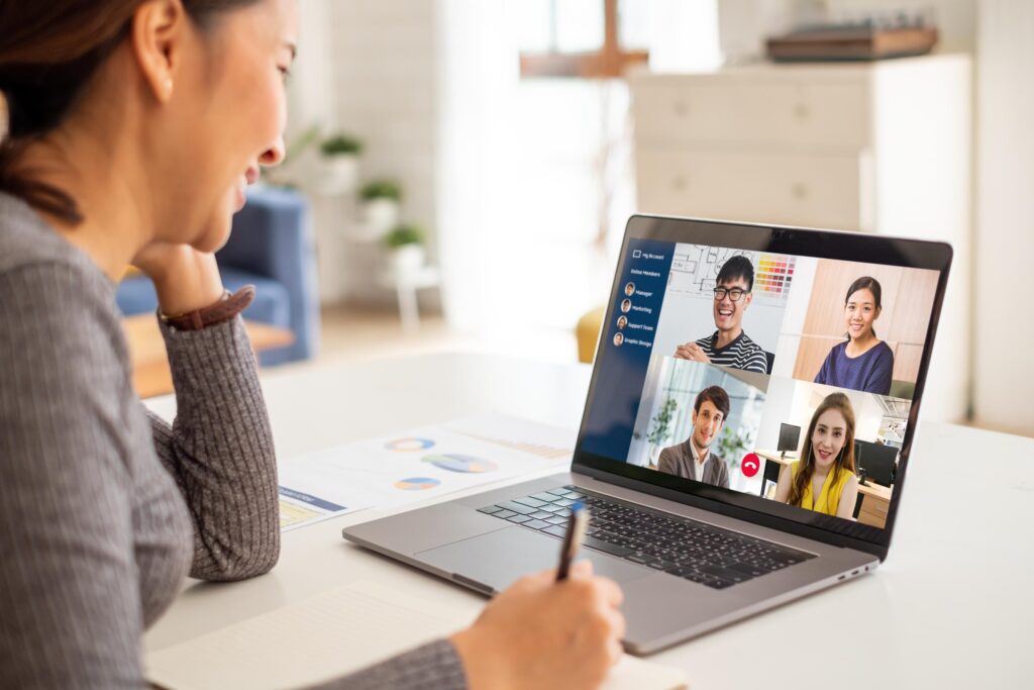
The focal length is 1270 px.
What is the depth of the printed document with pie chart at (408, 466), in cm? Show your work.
Opposite edges: (279, 496), (571, 434)
True size ≈ 32.5 cm
Size in pixels = sqrt((571 - 279)^2 + (496 - 434)^2) = 299 px
Distance = focal length * true size / size in pixels = 1270 * 32.5 / 299 = 138.0 cm
